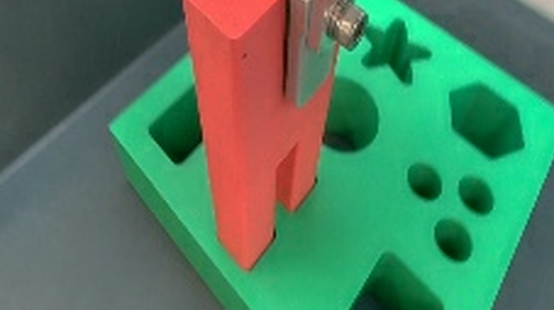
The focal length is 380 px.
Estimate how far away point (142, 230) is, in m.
0.279
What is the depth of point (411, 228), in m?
0.228
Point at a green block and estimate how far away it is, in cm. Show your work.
Pixel: (369, 301)
Edges: (229, 309), (522, 85)
Size in pixels = sqrt((522 - 229)^2 + (309 - 85)^2) = 369 px
Actual size: about 24.5 cm
Depth = focal length * actual size / size in pixels = 380 * 24.5 / 369 = 25.2 cm
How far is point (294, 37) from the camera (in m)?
0.119
